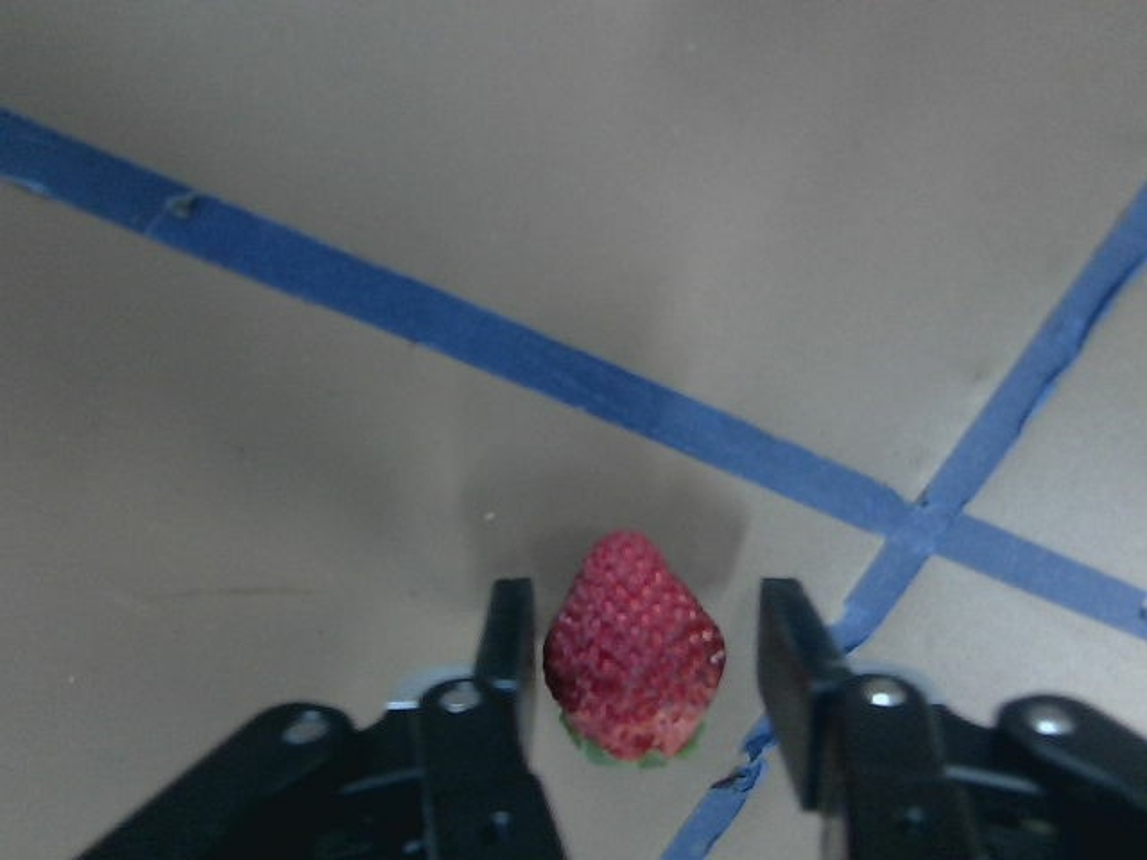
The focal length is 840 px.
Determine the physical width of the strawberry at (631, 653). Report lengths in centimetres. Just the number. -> 2.9
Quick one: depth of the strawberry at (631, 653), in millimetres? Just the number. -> 134
